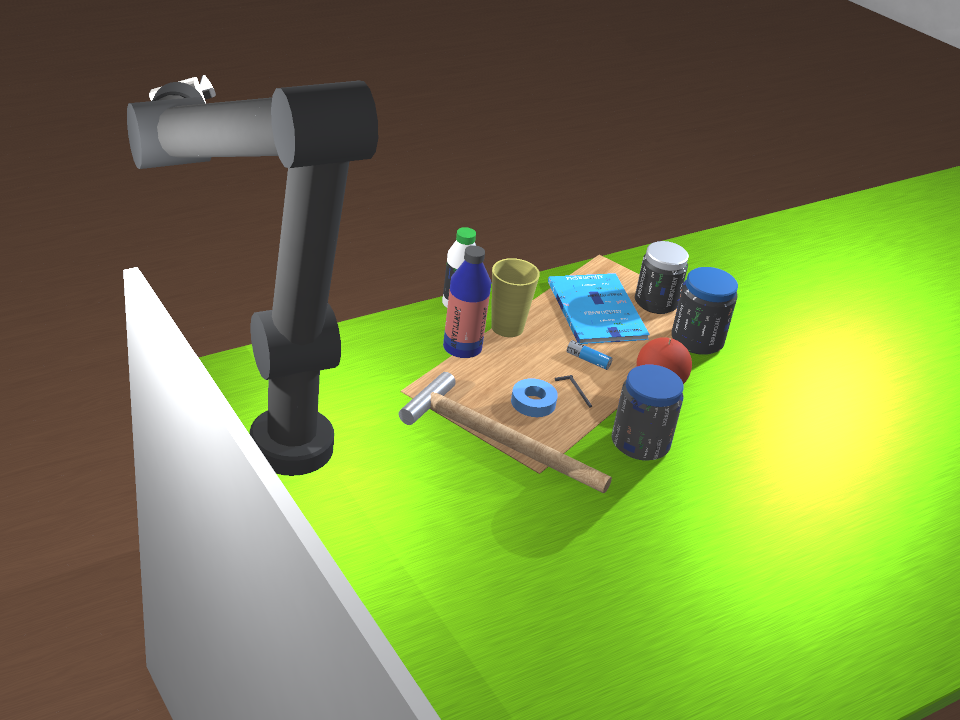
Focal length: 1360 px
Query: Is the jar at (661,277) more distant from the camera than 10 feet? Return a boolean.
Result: False
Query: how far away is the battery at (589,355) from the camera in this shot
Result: 6.8 feet from the camera.
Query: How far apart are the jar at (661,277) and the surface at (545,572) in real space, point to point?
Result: 2.1 feet
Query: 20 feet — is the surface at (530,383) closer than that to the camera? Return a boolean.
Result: True
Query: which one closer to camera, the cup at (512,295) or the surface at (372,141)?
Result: The surface at (372,141), it seems.
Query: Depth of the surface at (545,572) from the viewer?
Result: 5.7 feet or so.
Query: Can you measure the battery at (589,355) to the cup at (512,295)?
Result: That's roughly 0.5 feet.
